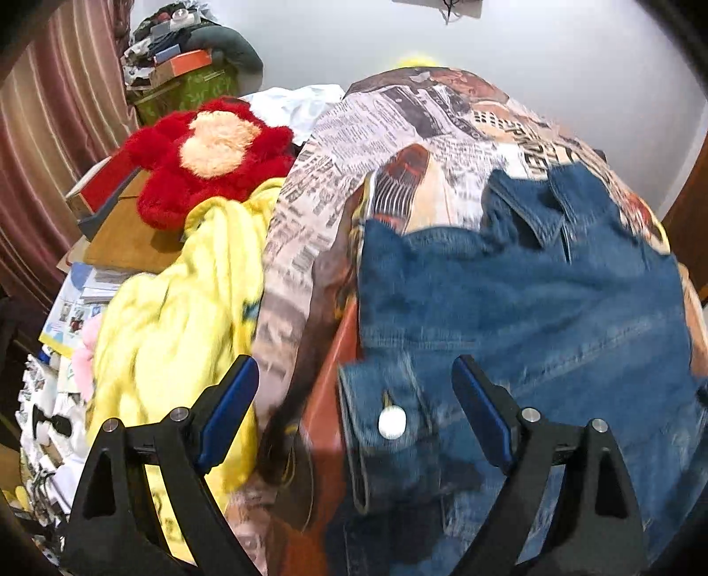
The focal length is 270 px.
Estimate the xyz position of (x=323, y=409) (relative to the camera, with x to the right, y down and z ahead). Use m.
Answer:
(-0.024, 0.094, 0.190)

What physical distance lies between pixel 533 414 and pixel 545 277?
206 millimetres

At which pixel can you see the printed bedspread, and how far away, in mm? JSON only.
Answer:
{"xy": [354, 146], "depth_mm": 378}

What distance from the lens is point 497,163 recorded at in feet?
1.102

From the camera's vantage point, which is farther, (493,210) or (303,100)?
(303,100)

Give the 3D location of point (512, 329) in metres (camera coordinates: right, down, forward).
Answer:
(0.131, 0.038, 0.199)

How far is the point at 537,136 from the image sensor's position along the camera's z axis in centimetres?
41.8

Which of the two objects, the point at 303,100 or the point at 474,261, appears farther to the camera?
the point at 303,100

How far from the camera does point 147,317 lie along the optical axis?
16.4cm

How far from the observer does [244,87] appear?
3.962ft

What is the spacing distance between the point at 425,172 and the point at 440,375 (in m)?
0.265

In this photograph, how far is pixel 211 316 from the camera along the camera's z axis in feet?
0.532

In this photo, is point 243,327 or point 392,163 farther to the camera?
point 392,163

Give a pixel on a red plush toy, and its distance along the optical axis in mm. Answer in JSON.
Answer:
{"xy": [208, 155], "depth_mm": 317}

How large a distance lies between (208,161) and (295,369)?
31.2cm

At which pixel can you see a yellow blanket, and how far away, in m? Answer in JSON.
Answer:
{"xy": [177, 319], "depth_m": 0.155}

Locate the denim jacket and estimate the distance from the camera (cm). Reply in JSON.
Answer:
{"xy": [522, 310], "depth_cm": 20.3}

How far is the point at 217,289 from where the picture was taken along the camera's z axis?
184 mm

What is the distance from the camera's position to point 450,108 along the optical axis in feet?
1.506

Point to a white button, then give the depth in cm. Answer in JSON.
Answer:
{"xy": [392, 422], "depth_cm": 14.6}

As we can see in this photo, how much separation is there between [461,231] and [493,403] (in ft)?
0.748

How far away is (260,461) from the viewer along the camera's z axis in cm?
18.5
